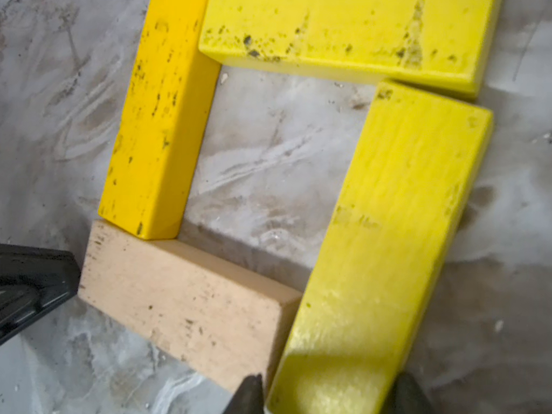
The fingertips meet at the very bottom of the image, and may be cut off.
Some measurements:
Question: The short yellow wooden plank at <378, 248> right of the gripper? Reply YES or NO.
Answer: YES

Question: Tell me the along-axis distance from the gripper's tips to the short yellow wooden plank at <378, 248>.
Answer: Roughly 13 mm ahead of the tips.

